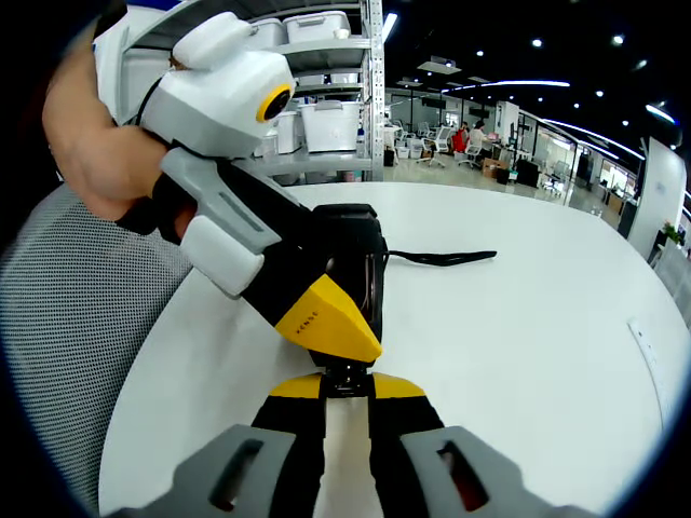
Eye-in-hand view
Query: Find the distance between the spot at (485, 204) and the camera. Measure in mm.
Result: Roughly 380 mm.
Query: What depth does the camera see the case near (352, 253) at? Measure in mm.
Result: 116 mm.
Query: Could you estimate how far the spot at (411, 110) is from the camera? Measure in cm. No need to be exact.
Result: About 449 cm.
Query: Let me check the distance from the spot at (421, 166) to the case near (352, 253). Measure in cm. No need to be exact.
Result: ~420 cm
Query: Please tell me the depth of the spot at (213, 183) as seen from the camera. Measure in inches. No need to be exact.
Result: It's 3 in away.
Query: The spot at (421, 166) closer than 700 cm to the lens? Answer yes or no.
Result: yes
